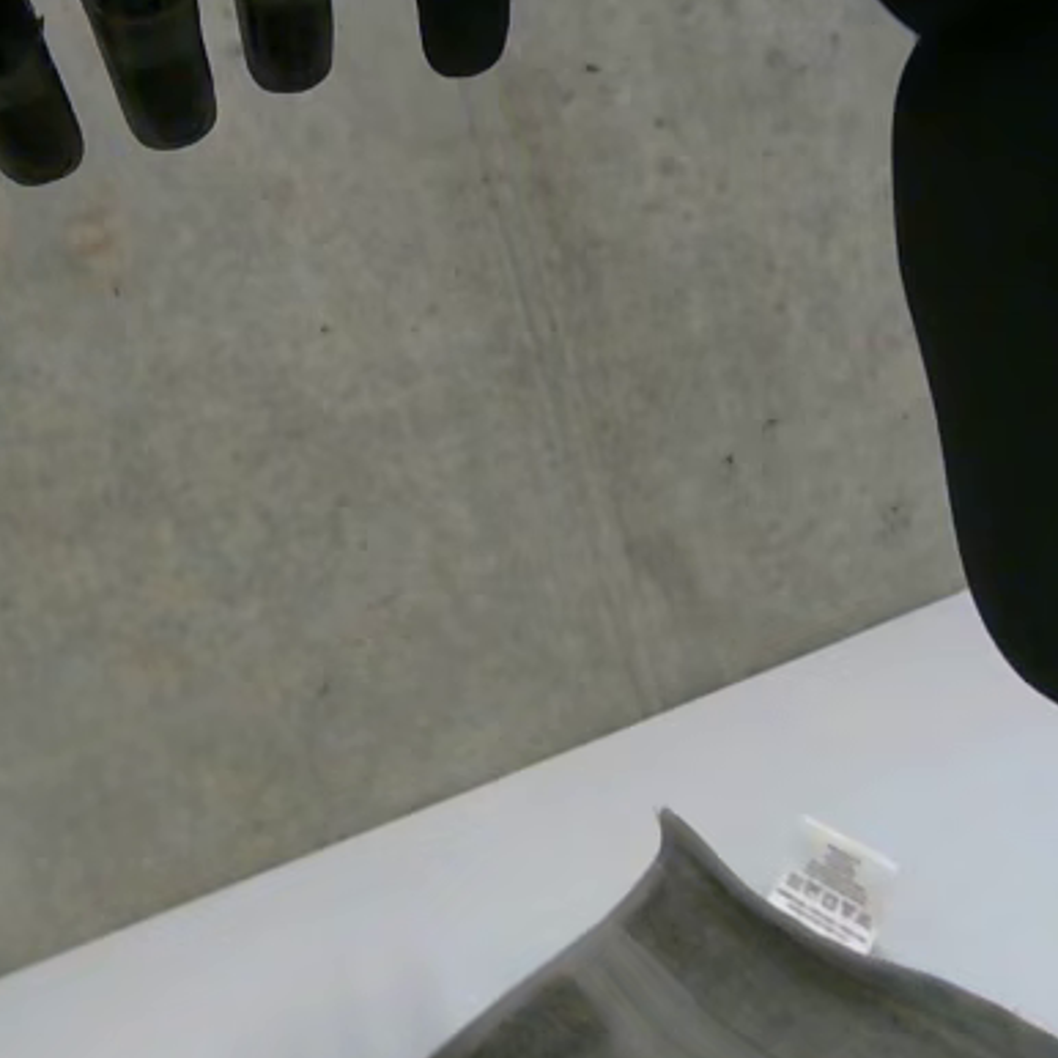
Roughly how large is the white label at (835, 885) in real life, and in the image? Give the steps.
Physical size ≈ 4.8 cm
Edges: (795, 867), (882, 907)
Size in pixels = √((882 - 795)² + (907 - 867)²) = 96 px
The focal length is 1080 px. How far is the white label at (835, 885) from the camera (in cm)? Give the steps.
Distance from the camera = focal length × physical size / size in pixels = 1080 × 4.8 / 96 = 54.0 cm
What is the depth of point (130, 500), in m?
0.651
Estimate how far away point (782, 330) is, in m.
0.739
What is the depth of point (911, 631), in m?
0.752
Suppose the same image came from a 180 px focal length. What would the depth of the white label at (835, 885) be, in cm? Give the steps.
Distance from the camera = focal length × physical size / size in pixels = 180 × 4.8 / 96 = 9.0 cm
